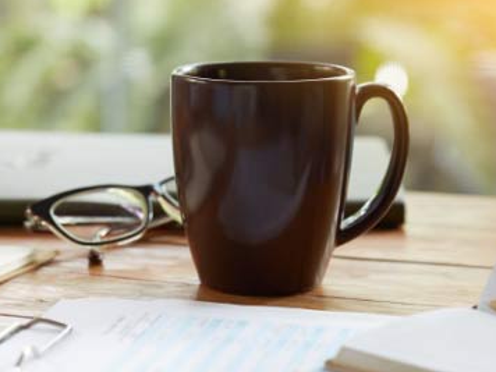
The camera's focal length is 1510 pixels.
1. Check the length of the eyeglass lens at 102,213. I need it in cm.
5.4 cm
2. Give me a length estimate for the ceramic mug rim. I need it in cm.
8.9 cm
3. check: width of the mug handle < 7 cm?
yes
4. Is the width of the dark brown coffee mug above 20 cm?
no
